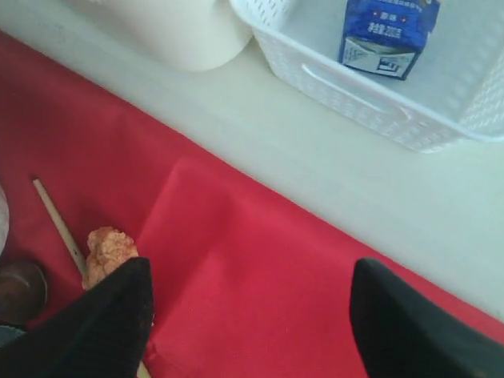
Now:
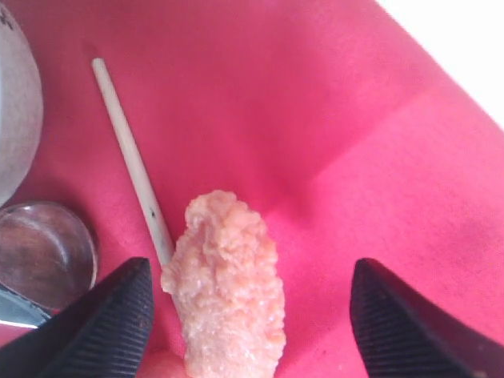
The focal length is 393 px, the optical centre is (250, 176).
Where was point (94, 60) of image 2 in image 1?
[34, 180]
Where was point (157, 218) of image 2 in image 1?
[78, 254]
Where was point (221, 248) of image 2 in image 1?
[104, 253]
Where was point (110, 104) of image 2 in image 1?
[45, 200]
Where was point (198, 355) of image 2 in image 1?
hidden
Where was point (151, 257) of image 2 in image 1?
[80, 278]
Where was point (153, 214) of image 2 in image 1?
[75, 252]
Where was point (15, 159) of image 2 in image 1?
out of view
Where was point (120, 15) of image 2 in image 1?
[44, 155]
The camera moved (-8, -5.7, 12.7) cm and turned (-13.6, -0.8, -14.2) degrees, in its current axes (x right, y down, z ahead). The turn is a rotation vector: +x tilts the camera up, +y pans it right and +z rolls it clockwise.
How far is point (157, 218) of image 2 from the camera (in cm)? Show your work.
In image 1: (78, 254)
Lens distortion: small
With the camera's turn undone = (78, 254) rotated by (13.6, 0.8, 14.2) degrees = (83, 117)
Disparity in y = 117 - 218 = -101 px
Pixels from centre = 117 - 176 = -59 px
Depth = (focal length * move down - pixels from centre * move ahead) / disparity = (393 * (-5.7) - (-59) * 12.7) / (-101) = (-2240.1 - (-749.3)) / (-101) = -1490.8 / (-101) = 14.8 cm
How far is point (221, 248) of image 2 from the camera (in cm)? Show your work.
In image 1: (104, 253)
Lens distortion: small
With the camera's turn undone = (104, 253) rotated by (13.6, 0.8, 14.2) degrees = (108, 123)
Disparity in y = 123 - 248 = -125 px
Pixels from centre = 123 - 176 = -53 px
Depth = (focal length * move down - pixels from centre * move ahead) / disparity = (393 * (-5.7) - (-53) * 12.7) / (-125) = (-2240.1 - (-673.1)) / (-125) = -1567 / (-125) = 12.5 cm
